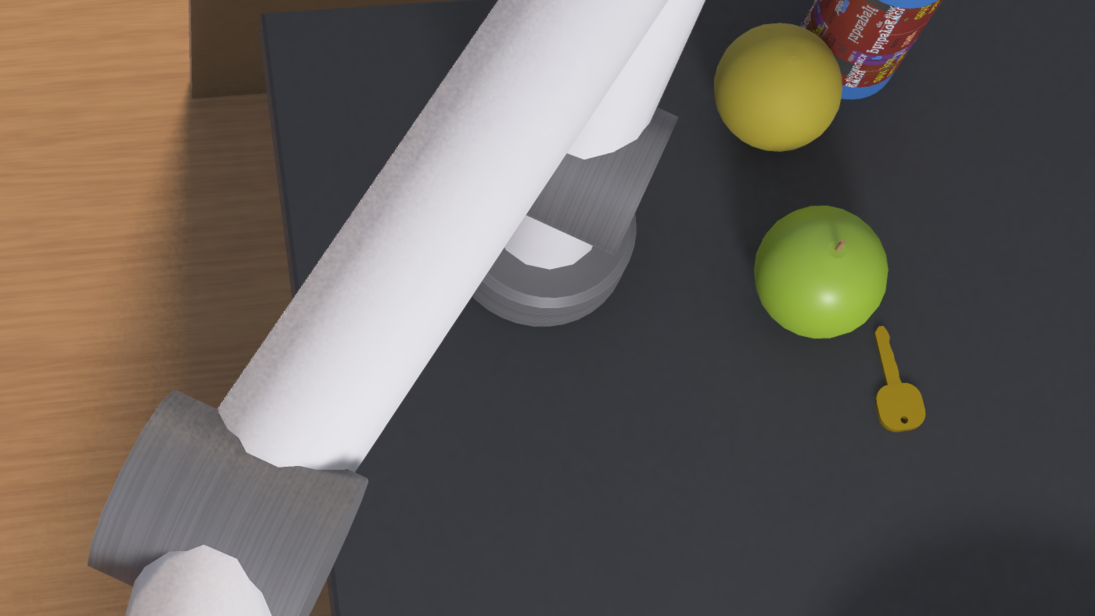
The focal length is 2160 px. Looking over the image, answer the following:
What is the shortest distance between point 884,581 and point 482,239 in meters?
0.38

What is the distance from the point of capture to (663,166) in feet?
3.73

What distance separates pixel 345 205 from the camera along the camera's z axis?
1103 mm

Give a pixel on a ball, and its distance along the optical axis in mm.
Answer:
(777,87), 1092 mm

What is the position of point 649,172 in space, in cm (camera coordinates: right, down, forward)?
(4.6, -6.1, 96.9)

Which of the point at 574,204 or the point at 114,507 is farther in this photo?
the point at 574,204

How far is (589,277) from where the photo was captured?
107.1 cm

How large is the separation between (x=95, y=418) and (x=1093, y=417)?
37.55 inches

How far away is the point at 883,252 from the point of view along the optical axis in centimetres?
108.4

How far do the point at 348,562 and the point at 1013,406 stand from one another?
354 mm

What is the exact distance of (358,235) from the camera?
2.564ft

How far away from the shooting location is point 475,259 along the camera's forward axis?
31.07 inches

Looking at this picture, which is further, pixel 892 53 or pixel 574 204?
pixel 892 53

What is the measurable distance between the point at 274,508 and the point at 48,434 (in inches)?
43.37

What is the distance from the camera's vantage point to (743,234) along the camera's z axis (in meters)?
1.13

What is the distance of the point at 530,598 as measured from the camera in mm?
1046

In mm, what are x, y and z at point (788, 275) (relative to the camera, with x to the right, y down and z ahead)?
(119, -16, 1068)

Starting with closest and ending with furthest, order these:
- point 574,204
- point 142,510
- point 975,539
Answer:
point 142,510 < point 574,204 < point 975,539
